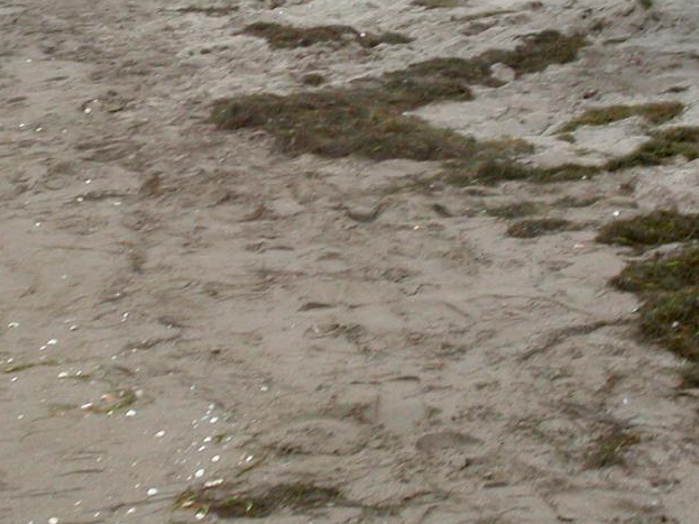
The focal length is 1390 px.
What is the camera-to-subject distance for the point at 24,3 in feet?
25.3

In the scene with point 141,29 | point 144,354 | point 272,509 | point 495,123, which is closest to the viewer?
point 272,509

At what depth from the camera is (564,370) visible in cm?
298

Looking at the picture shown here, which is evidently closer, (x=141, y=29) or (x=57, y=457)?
(x=57, y=457)

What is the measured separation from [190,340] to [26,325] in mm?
444

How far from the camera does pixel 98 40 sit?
21.6ft

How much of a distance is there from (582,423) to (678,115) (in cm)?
214

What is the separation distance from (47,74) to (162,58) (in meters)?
0.53

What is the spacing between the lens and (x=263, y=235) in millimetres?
3921

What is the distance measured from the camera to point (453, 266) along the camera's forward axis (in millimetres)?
3594

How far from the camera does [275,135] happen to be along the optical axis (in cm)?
482

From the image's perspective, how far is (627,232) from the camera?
3.70 m

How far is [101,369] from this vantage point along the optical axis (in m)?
3.14

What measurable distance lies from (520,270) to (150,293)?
3.07 feet

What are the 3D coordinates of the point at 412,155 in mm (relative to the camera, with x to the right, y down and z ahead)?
(203, -348, 4513)

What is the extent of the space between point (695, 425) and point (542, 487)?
1.22 feet

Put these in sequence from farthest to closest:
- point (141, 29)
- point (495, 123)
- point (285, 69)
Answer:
point (141, 29) → point (285, 69) → point (495, 123)

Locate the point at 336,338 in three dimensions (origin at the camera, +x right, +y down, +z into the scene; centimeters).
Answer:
(-3, 17, 322)

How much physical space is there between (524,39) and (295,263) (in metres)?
2.41

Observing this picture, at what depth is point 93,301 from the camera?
352 cm

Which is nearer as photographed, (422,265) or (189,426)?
(189,426)

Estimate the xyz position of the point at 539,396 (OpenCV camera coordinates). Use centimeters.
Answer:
(38, 27, 288)

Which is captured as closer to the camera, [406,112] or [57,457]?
[57,457]
